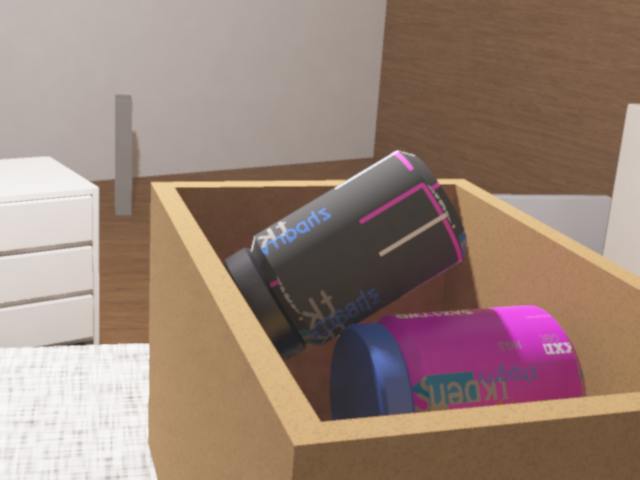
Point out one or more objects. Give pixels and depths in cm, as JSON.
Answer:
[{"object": "jar", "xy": [348, 253], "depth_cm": 42.2}]

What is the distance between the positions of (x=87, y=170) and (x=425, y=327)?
3.550 m

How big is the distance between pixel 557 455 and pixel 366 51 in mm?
4267

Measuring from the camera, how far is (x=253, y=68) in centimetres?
411.3

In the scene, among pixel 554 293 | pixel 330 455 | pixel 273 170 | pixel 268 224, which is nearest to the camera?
pixel 330 455

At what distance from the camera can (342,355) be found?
439 mm

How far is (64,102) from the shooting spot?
144.39 inches

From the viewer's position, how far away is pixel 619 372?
42.4 centimetres

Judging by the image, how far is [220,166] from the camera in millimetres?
4161

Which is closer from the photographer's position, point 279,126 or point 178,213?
point 178,213

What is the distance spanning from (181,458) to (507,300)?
20.1 cm

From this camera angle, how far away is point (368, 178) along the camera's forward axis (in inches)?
17.21

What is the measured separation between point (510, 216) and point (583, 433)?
236 mm

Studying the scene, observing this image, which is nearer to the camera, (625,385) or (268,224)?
(625,385)

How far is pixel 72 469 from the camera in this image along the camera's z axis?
1.798ft

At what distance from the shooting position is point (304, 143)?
438.8 centimetres

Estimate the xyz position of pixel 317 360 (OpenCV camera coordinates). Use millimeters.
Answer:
(-2, 77, 588)

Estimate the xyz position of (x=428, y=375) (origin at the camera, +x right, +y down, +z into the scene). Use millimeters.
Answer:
(47, 58, 396)
